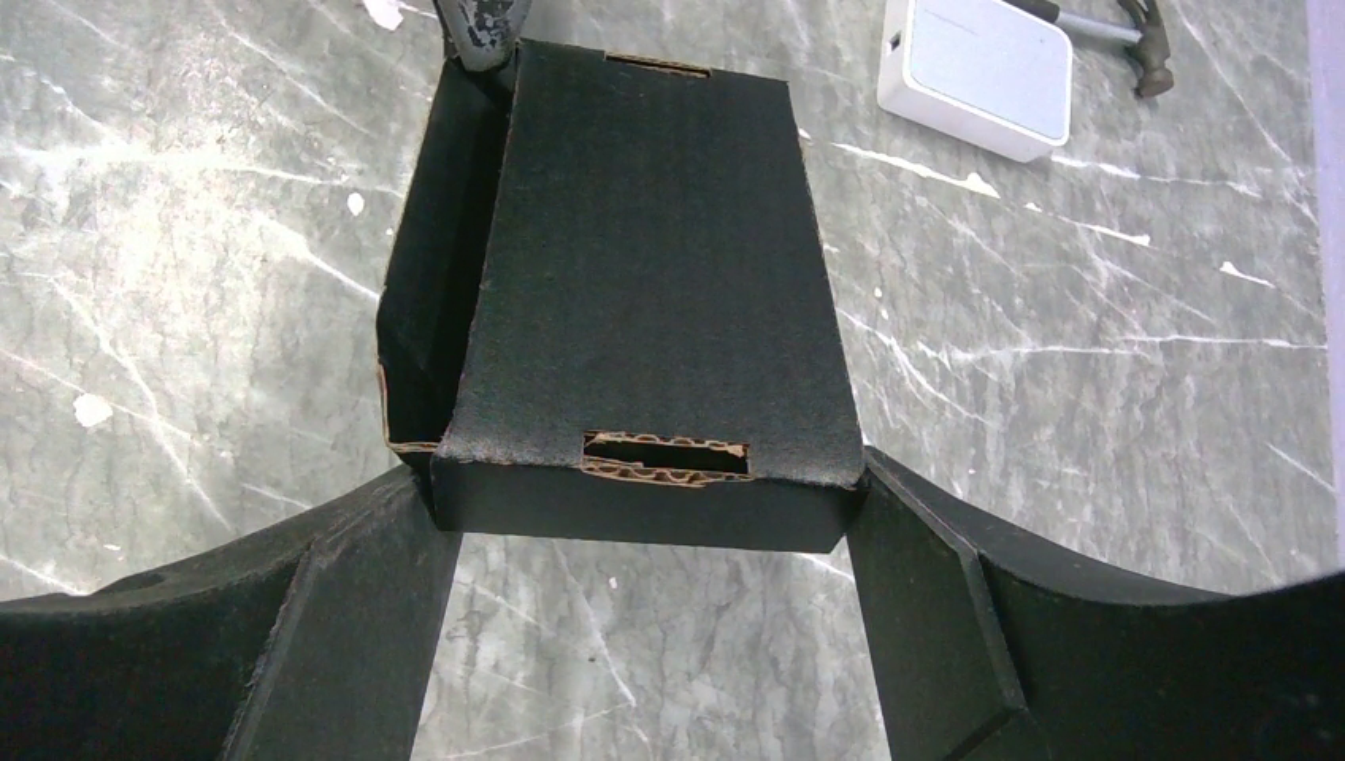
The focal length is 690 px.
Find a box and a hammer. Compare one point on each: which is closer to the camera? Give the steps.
Box: at (619, 400), depth ≈ 12.4 cm
Hammer: at (1141, 38), depth ≈ 40.2 cm
Depths: 12.4 < 40.2
Closer to the camera: box
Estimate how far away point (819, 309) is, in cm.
14.6
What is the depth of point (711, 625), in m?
0.278
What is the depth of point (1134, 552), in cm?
36.2
